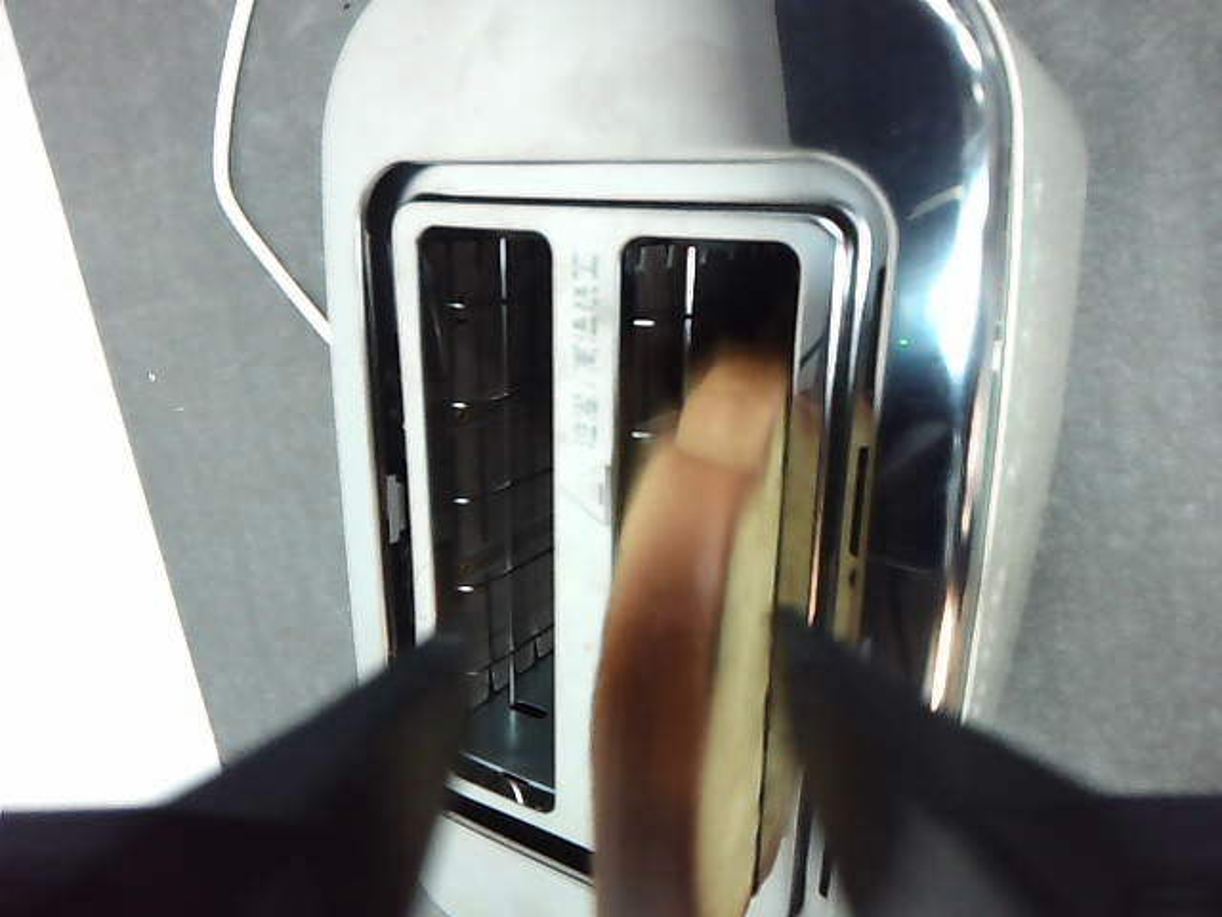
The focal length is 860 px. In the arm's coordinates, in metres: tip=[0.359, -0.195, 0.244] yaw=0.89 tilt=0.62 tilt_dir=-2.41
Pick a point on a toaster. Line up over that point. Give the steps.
Toaster: pixel (587, 195)
Going straight down, the gripper lands at: (634, 628)
Offset right in the picture ~ -0.038 m
Offset up in the picture ~ 0.066 m
Picture right, in the arm's axes = (cos(yaw), sin(yaw)) = (cos(0.89), sin(0.89)) = (0.629, 0.777)
Picture up, in the arm's axes = (-sin(yaw), cos(yaw)) = (-0.777, 0.629)
Move = offset right * picture right + offset up * picture up = -0.038 * (0.629, 0.777) + 0.066 * (-0.777, 0.629) = (-0.075, 0.012) m
Goal = tip + move = (0.359, -0.195) + (-0.075, 0.012) = (0.284, -0.183) m
Length of the move = sqrt((-0.075)**2 + 0.012**2) = 0.076 m
Lined up already (within 0.02 m)? 0.076 >= 0.02, so no
